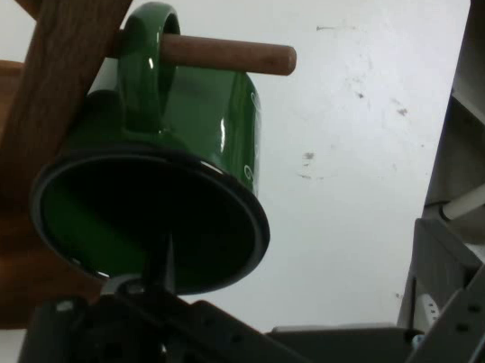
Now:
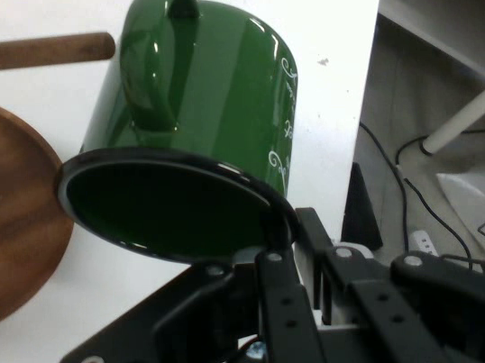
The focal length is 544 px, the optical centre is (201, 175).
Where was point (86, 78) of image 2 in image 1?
hidden
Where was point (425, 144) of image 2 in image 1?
[445, 209]
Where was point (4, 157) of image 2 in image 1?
hidden
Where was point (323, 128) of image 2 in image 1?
[396, 178]
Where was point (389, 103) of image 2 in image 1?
hidden
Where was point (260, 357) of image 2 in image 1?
on the gripper
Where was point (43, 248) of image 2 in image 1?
hidden
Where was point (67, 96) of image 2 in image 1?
hidden
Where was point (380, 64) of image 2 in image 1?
hidden
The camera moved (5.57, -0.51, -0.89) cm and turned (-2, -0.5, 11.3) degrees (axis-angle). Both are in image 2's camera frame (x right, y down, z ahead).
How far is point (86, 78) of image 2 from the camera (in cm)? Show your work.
Same point in image 1: hidden, so can't triangulate
Estimated depth ≈ 38.3 cm
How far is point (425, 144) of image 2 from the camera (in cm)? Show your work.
Same point in image 1: (445, 209)
Lens distortion: small
Without the rotation = (445, 209) rotated by (2, 0.5, -11.3) degrees = (451, 141)
Disparity in x = 451 − 425 = 26 px
Pixels from centre = 451 − 201 = 250 px
Depth = (focal length × move right − pixels from centre × move ahead) ÷ disparity = (544 × 5.57 − 250 × (-0.89)) ÷ 26 = (3030.08 − (-222.5)) ÷ 26 = 3252.58 ÷ 26 = 125.1 cm
